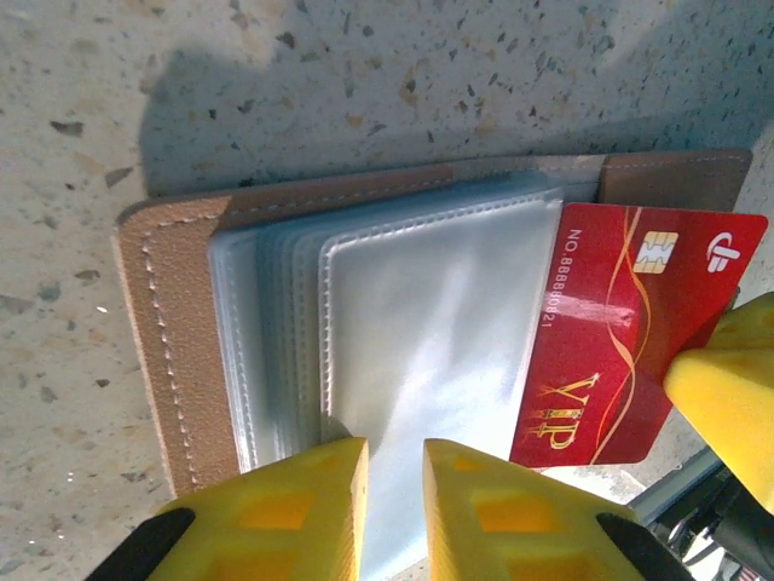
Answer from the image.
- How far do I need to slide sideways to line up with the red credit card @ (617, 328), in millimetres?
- 58 millimetres right to line up with the red credit card @ (617, 328).
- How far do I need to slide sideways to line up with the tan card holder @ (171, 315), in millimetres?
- 33 millimetres left to line up with the tan card holder @ (171, 315).
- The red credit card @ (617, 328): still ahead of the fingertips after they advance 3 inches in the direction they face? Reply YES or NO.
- NO
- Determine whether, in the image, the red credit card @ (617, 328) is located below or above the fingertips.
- In the image, the red credit card @ (617, 328) is above the fingertips.
